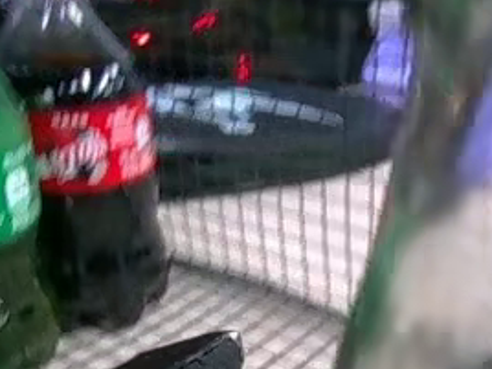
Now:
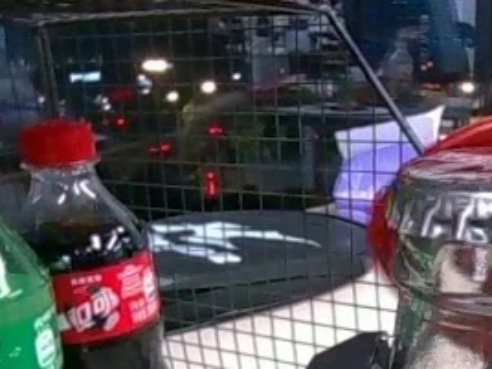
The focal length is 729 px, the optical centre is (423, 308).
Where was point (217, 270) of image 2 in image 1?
[225, 138]
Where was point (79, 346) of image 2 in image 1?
[63, 197]
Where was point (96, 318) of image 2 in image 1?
[81, 166]
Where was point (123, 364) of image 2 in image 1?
[112, 222]
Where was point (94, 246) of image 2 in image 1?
[82, 84]
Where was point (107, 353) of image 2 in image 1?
[93, 208]
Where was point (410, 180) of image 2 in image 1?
moved
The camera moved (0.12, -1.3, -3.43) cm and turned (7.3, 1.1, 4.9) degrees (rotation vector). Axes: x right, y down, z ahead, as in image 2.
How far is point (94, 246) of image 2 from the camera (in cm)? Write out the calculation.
In image 1: (82, 84)
Lens distortion: too large to triangulate
Estimated depth ≈ 32.2 cm
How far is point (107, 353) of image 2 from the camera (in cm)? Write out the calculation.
In image 1: (93, 208)
Lens distortion: small
Corrected for the turn = (93, 208) rotated by (-7.3, -1.1, -4.9) degrees = (75, 330)
Disparity in x = 75 − 107 = -32 px
Pixels from centre = 75 − 423 = -348 px
Depth = (focal length × move right − pixels from centre × move ahead) ÷ disparity = (729 × 0.12 − (-348) × (-3.43)) ÷ (-32) = (87.48 − 1193.64) ÷ (-32) = -1106.16 ÷ (-32) = 34.6 cm
